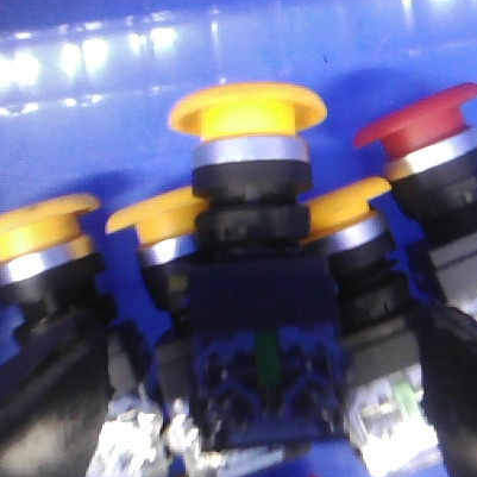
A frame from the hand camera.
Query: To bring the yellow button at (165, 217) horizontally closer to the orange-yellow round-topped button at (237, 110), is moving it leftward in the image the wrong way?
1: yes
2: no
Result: 1
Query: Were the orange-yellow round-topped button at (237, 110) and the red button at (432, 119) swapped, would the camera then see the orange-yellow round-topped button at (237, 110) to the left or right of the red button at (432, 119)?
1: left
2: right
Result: 2
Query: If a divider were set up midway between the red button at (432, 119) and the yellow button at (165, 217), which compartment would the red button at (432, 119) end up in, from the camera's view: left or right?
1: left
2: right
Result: 2
